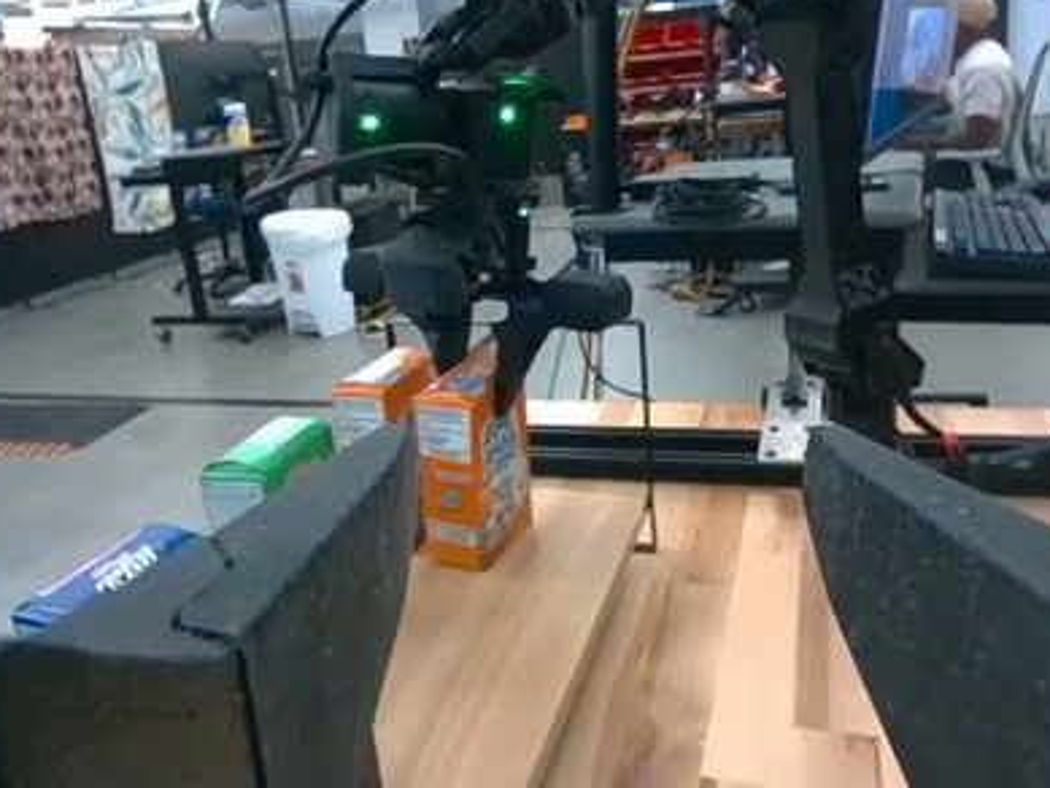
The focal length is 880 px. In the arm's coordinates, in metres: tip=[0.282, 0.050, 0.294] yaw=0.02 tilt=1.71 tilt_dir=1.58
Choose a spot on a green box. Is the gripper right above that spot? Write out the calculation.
Green box: at (290, 441)
Where the gripper would land: below the image
Error right in the image ~ -0.159 m
Error up in the image ~ 0.365 m
Image right, in the arm's axes = (cos(yaw), sin(yaw)) = (cos(0.02), sin(0.02)) = (1.000, 0.020)
Image up, in the arm's axes = (-sin(yaw), cos(yaw)) = (-0.020, 1.000)
Move = error right * image right + error up * image up = -0.159 * (1.000, 0.020) + 0.365 * (-0.020, 1.000) = (-0.166, 0.362) m
Target = tip + move = (0.282, 0.050) + (-0.166, 0.362) = (0.116, 0.412) m
Length of the move = sqrt((-0.166)**2 + 0.362**2) = 0.398 m
Lined up (within 0.02 m)? 0.398 >= 0.02, so no
